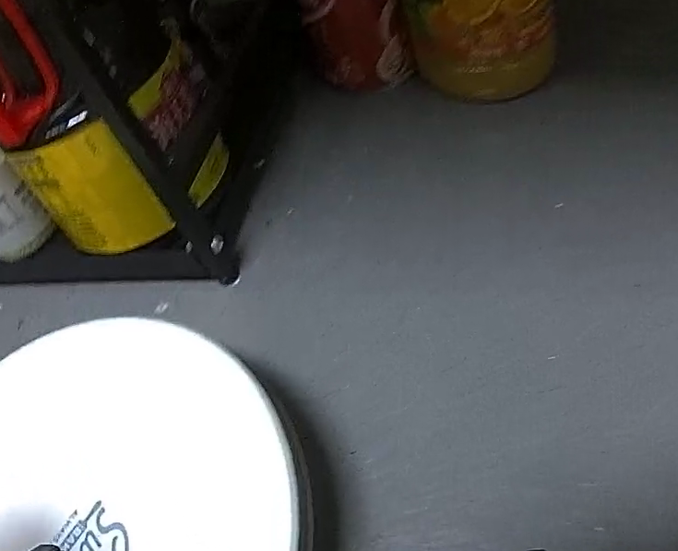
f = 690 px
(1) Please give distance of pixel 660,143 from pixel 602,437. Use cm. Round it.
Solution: around 16 centimetres
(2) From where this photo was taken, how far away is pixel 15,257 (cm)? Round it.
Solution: around 36 centimetres
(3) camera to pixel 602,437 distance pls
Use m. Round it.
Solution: around 0.22 metres
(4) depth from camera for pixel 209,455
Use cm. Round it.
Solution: around 24 centimetres
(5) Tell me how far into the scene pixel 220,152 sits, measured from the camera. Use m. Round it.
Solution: around 0.33 metres
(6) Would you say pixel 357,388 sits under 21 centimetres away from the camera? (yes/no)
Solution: no
